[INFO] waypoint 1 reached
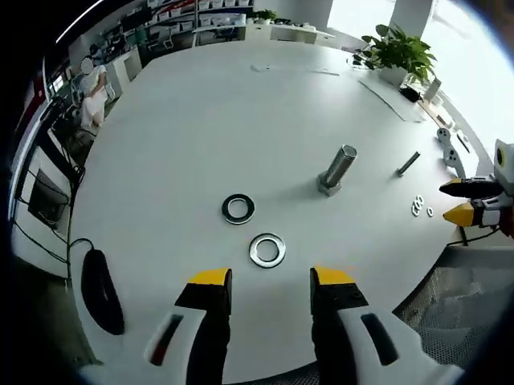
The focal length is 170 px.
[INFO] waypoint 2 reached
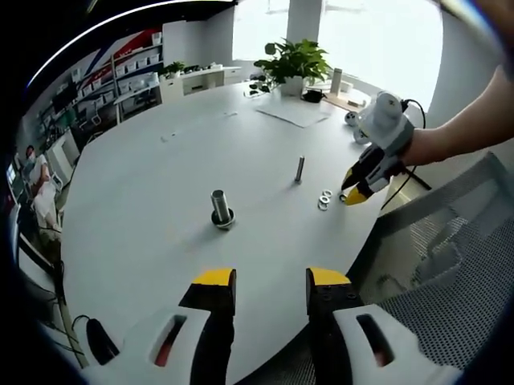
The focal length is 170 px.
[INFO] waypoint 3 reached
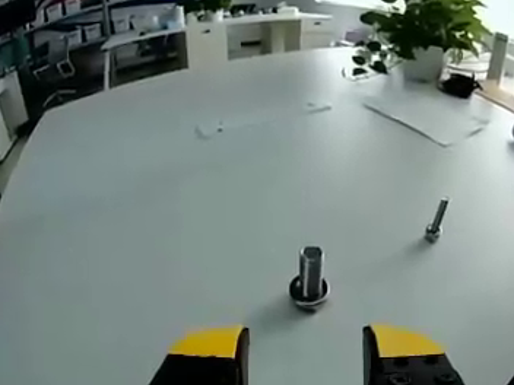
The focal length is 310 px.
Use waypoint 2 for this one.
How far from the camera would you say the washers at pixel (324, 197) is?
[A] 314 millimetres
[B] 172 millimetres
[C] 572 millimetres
[A]
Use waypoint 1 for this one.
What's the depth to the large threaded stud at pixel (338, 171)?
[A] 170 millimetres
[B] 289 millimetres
[A]
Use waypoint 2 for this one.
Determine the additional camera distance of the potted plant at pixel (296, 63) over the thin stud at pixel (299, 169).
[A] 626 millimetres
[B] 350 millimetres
[B]
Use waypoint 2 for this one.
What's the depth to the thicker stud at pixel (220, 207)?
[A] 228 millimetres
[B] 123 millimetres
[A]
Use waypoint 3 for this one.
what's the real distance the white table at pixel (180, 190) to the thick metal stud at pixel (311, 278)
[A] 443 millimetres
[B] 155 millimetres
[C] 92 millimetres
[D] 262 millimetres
[D]
